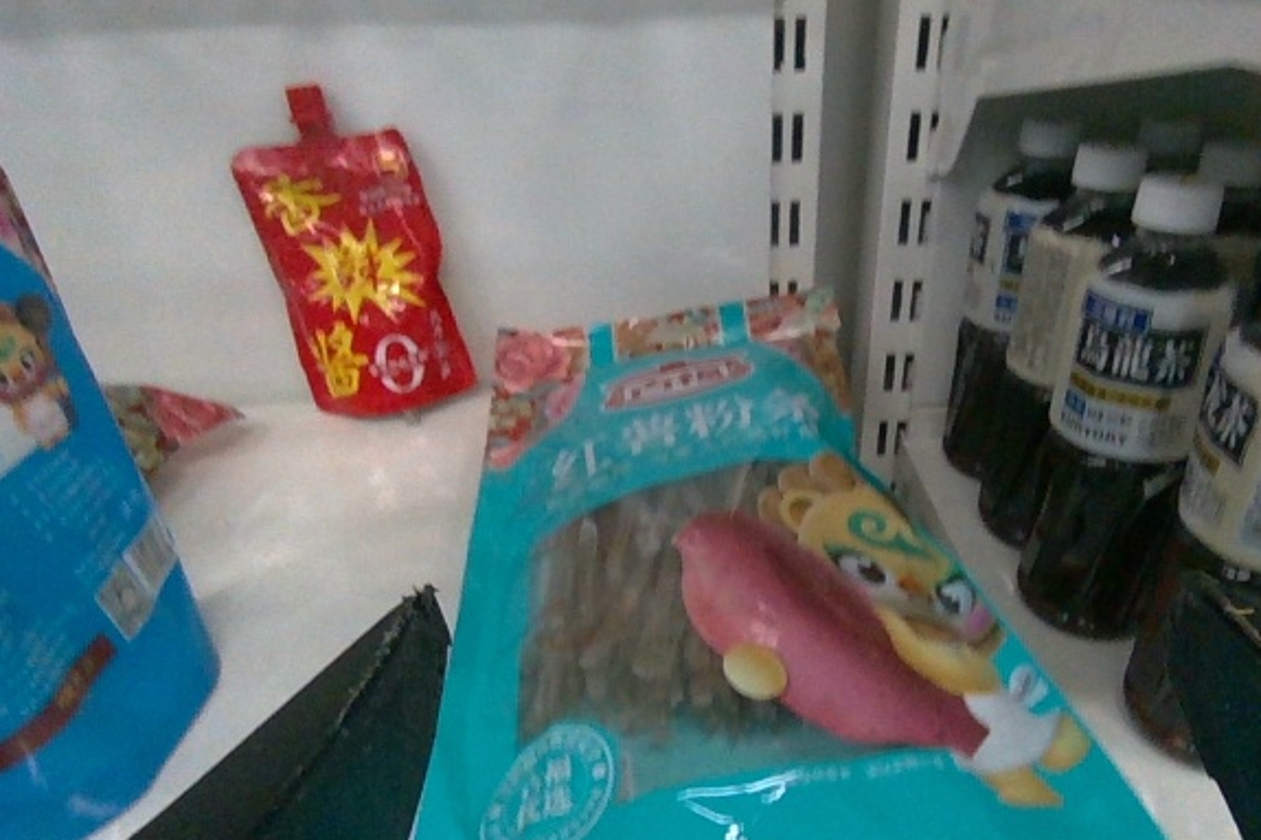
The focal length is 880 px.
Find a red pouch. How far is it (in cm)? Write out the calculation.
Pixel: (343, 220)
Opposite edges: (295, 88), (409, 408)
Apparent span = sqrt((409 - 295)^2 + (408 - 88)^2) = 340 px
True span: about 17.3 cm
Depth = focal length * true span / apparent span = 880 * 17.3 / 340 = 44.8 cm
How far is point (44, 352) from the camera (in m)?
0.278
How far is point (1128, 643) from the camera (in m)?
0.413
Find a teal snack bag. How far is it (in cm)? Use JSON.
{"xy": [110, 665], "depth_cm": 27.9}
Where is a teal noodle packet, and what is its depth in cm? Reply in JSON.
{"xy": [737, 713], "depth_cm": 25.8}
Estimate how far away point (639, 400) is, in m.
0.430
